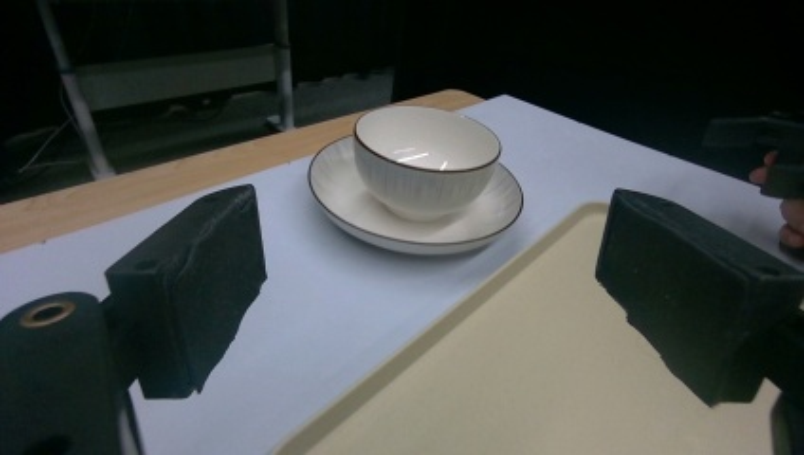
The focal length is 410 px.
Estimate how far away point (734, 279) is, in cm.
6.6
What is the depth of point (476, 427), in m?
0.210
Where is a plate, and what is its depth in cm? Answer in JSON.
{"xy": [471, 222], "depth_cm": 35.1}
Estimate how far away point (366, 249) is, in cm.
31.9
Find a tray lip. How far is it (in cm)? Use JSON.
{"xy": [308, 435], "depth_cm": 19.0}
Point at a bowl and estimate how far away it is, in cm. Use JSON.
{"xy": [427, 150], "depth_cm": 37.1}
